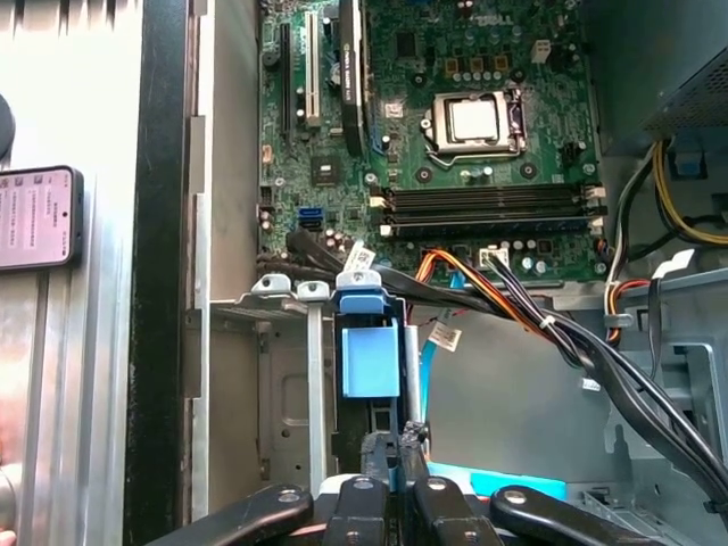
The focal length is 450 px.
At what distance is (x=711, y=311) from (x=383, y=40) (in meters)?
0.281

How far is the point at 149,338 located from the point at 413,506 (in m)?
0.105

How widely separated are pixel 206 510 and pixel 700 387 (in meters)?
0.309

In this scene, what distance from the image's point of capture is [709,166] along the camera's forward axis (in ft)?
1.075

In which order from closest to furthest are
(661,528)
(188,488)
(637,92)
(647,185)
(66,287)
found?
(188,488), (661,528), (637,92), (647,185), (66,287)

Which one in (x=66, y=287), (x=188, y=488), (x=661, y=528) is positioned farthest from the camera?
(x=66, y=287)

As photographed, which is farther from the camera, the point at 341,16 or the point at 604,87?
the point at 604,87

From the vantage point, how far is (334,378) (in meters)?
0.173

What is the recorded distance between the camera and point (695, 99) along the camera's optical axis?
0.257m

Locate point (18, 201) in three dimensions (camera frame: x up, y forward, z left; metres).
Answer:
(0.058, 0.340, 0.264)

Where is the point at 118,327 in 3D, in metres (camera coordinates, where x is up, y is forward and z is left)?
(-0.037, 0.336, 0.184)

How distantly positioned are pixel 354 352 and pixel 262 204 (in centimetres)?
18.5

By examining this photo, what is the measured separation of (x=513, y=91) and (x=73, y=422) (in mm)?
407

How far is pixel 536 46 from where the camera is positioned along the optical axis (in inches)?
12.95

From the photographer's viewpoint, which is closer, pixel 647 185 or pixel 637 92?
pixel 637 92

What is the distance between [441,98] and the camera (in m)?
0.331

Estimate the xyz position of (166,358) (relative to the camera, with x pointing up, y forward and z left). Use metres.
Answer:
(-0.028, 0.156, 0.069)

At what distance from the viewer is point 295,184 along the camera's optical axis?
327mm

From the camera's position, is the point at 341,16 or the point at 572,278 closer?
the point at 341,16

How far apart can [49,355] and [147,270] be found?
0.245 metres

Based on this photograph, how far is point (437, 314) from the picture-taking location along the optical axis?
0.893 ft

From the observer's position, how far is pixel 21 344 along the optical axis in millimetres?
338

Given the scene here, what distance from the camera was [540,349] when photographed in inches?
12.76
